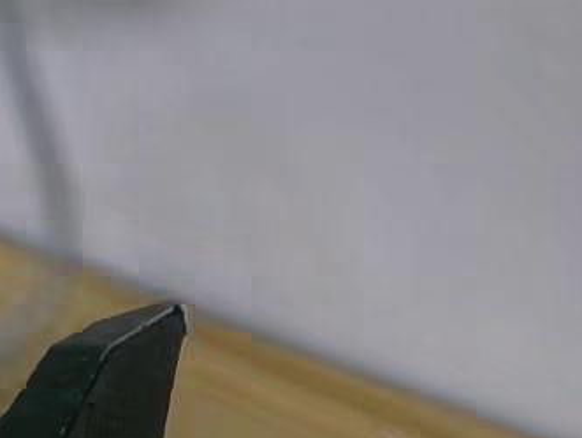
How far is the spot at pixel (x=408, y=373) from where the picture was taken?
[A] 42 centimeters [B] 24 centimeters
B

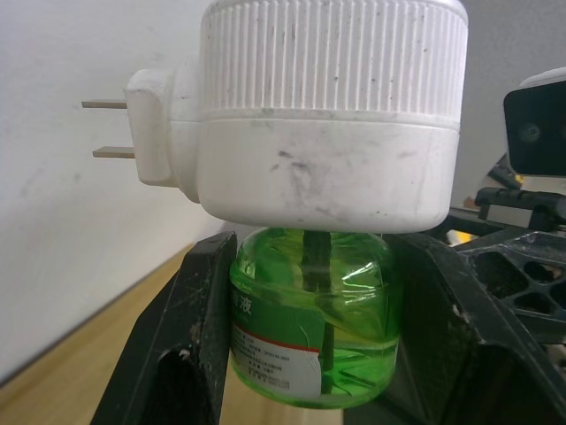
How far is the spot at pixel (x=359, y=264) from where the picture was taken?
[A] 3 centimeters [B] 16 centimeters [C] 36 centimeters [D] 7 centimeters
D

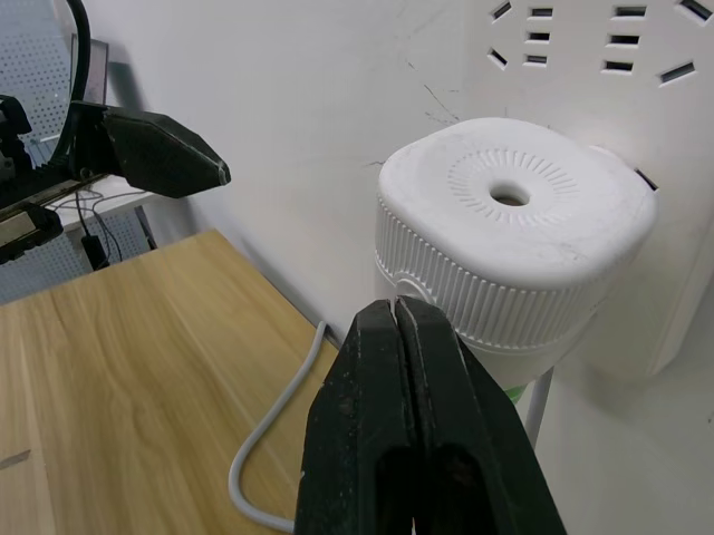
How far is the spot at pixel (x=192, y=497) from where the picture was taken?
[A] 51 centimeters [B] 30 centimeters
B

